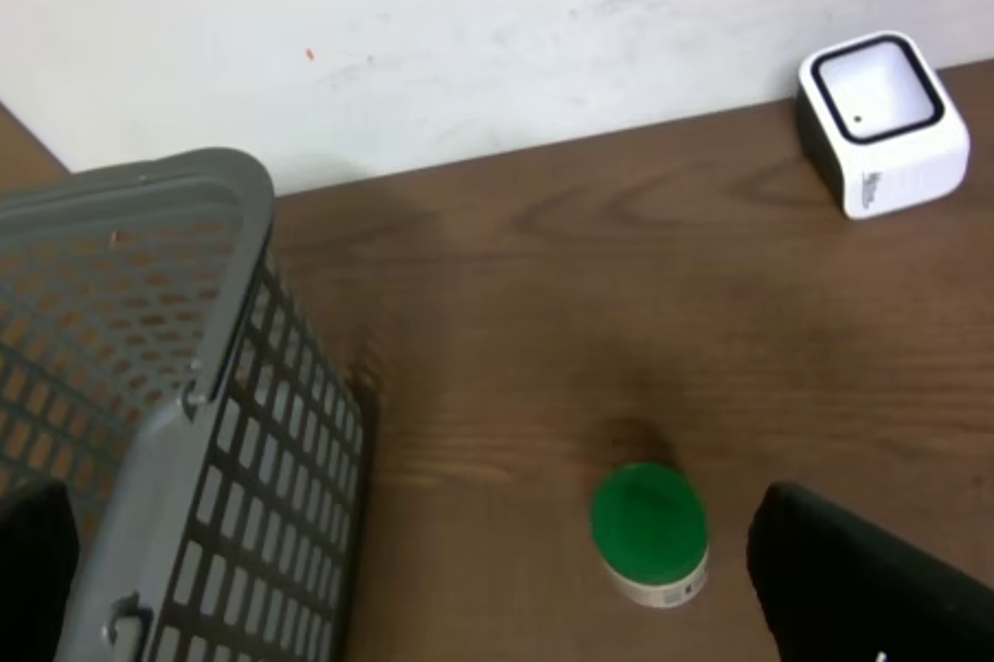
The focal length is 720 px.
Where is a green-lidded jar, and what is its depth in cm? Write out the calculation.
Pixel: (648, 509)
Opposite edges: (593, 534), (707, 534)
Apparent span = 707 - 593 = 114 px
Actual span ≈ 6.4 cm
Depth = focal length × actual span / apparent span = 720 × 6.4 / 114 = 40.4 cm
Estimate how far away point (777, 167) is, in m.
0.617
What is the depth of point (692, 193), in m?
0.632
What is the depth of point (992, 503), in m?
0.427
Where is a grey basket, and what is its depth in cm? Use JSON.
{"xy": [82, 347], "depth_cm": 57.8}
